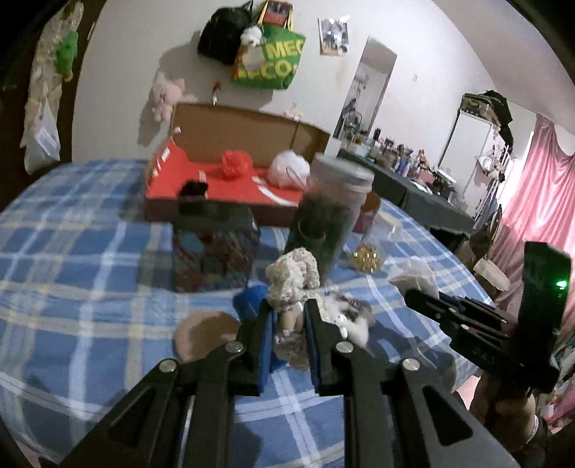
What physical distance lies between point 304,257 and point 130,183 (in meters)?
0.354

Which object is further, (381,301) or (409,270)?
(381,301)

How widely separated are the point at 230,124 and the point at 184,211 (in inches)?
13.94

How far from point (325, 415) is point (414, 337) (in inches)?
5.72

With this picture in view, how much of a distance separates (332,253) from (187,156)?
40.0 cm

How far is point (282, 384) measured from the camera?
0.136 metres

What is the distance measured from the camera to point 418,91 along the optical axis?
1.243 metres

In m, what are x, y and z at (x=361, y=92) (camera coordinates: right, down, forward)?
(0.511, -1.094, 1.188)

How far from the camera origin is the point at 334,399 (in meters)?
0.134

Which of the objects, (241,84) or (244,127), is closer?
(244,127)

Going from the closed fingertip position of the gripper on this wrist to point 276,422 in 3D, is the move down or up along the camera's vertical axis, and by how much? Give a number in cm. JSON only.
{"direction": "down", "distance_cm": 7.7}

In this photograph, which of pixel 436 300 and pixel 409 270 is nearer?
pixel 436 300

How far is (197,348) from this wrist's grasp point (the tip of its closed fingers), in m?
0.072

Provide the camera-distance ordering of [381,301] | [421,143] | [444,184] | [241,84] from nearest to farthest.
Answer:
[381,301]
[241,84]
[444,184]
[421,143]

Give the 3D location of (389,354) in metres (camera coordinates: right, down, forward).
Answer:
(0.098, 0.101, 0.181)

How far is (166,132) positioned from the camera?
3.326 feet

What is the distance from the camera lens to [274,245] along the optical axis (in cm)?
27.0

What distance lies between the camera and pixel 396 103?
50.71 inches

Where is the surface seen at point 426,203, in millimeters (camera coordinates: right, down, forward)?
(778, -262, 1045)

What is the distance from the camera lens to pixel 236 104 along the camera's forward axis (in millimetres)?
1055

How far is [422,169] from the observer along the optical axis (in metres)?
1.469

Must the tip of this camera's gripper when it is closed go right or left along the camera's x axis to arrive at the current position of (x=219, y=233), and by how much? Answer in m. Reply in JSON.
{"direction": "left", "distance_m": 0.050}

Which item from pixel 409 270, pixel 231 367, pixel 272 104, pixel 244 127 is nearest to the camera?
pixel 231 367

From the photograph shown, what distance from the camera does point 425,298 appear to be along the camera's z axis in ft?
0.551

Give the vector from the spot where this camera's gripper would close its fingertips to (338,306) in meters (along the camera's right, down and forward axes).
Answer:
(0.048, 0.020, 0.072)

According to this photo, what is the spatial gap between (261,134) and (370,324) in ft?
1.463

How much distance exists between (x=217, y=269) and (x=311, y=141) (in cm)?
45.0
